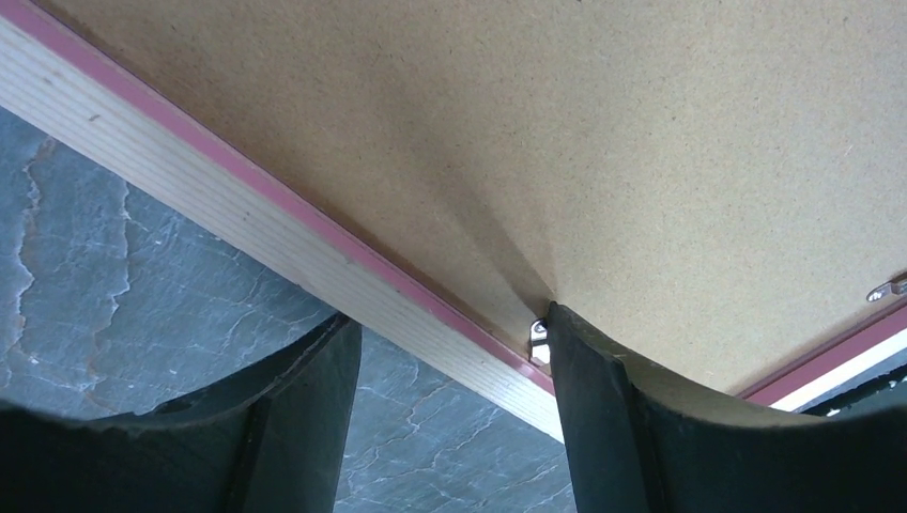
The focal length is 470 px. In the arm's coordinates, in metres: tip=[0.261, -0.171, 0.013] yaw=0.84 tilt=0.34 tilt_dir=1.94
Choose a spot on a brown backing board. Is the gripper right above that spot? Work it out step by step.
Brown backing board: at (628, 159)
Spot straight below the gripper: (454, 315)
Gap right in the image ≈ 0.047 m
Gap up in the image ≈ 0.051 m
Image right, in the arm's axes = (cos(yaw), sin(yaw)) = (cos(0.84), sin(0.84)) = (0.667, 0.745)
Image up, in the arm's axes = (-sin(yaw), cos(yaw)) = (-0.745, 0.667)
Move = gap right × image right + gap up × image up = 0.047 × (0.667, 0.745) + 0.051 × (-0.745, 0.667) = (-0.007, 0.069) m
Goal = tip + move = (0.261, -0.171) + (-0.007, 0.069) = (0.254, -0.102) m
Length of the move = √((-0.007)² + 0.069²) = 0.069 m
Lined up (within 0.02 m)? 0.069 ≥ 0.02, so no
